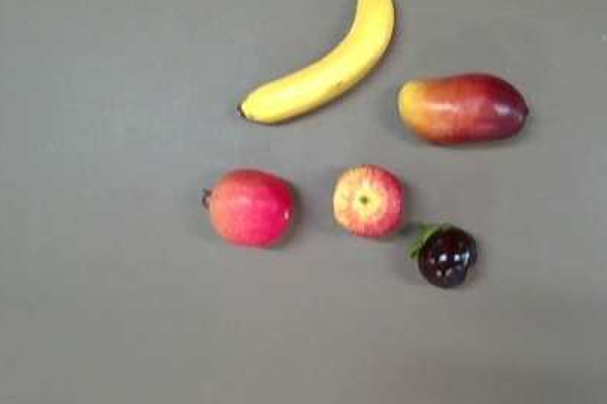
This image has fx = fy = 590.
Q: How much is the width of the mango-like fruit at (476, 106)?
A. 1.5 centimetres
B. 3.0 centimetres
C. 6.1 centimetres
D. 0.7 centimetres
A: C. 6.1 centimetres
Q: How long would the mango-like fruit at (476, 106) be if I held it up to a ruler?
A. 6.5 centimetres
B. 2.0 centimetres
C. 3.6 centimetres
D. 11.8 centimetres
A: D. 11.8 centimetres
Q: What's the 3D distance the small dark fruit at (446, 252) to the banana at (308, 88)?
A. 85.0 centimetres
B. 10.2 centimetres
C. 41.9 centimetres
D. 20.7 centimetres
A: D. 20.7 centimetres
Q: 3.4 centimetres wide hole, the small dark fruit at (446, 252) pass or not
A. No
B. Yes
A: A. No
